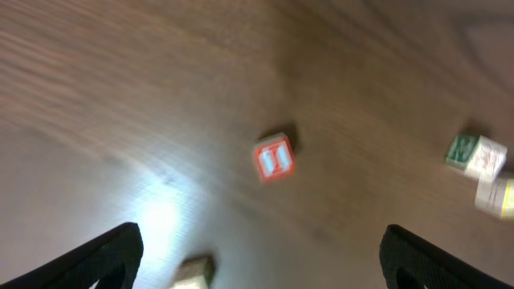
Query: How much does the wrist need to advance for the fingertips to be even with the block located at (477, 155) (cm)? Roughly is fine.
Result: That'd be 14 cm.
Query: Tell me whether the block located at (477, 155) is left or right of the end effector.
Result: Going by the photo, right.
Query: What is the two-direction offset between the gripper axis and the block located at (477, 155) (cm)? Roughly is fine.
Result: The gripper should go 20 cm to the right and 4 cm down.
